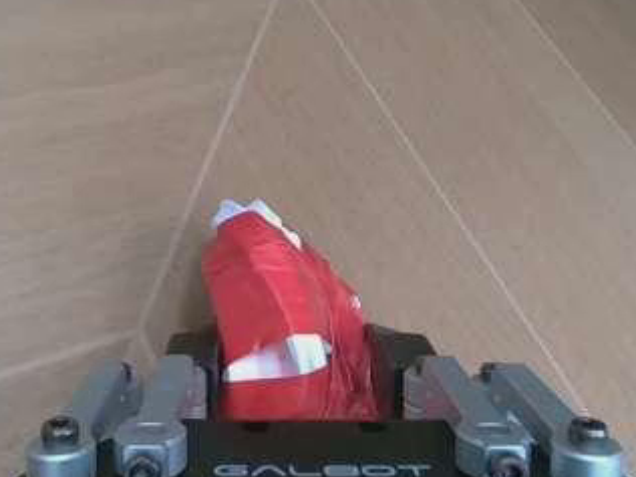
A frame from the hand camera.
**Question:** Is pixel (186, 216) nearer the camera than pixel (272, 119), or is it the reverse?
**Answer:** pixel (186, 216)

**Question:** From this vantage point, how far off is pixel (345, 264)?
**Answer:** roughly 27.3cm

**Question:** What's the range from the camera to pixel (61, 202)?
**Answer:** roughly 22.7cm

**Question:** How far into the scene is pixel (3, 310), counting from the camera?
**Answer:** roughly 20.3cm

